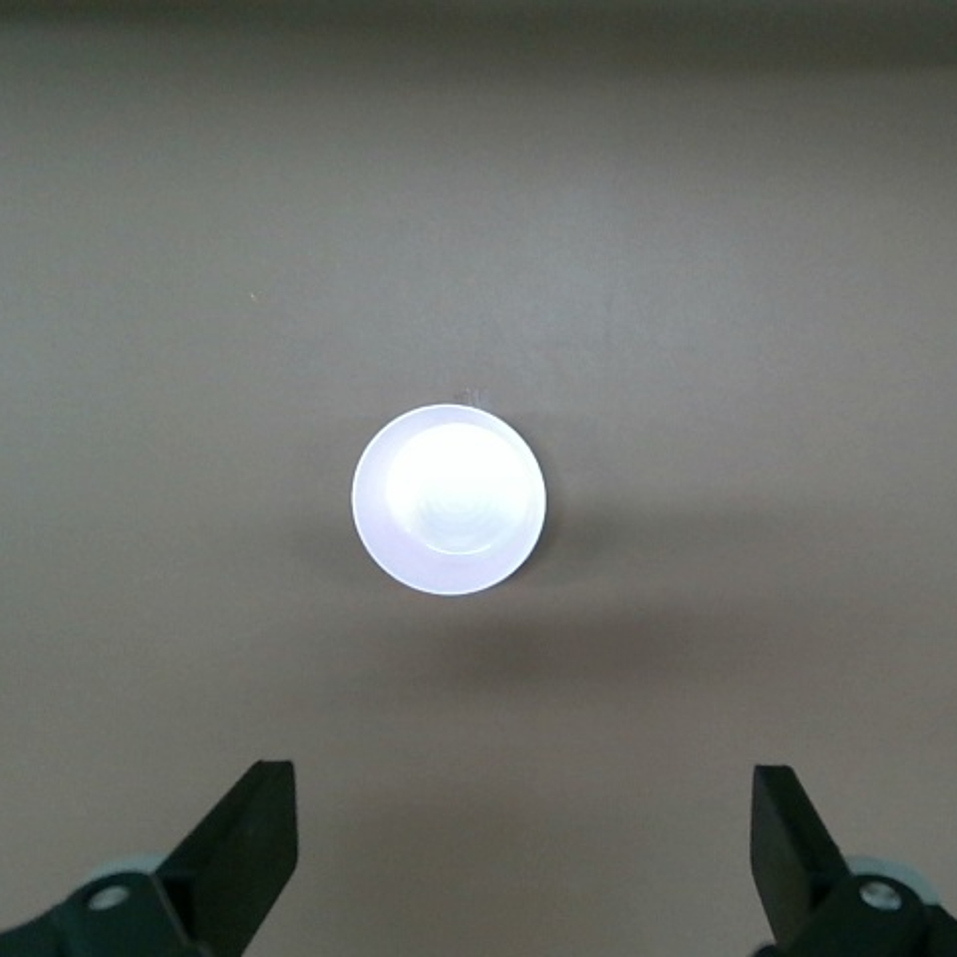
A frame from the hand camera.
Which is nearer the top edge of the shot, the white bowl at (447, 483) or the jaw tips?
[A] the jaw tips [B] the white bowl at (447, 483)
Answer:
B
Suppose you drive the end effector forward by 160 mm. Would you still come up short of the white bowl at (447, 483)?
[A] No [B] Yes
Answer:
B
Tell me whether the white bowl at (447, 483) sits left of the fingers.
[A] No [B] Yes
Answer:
B
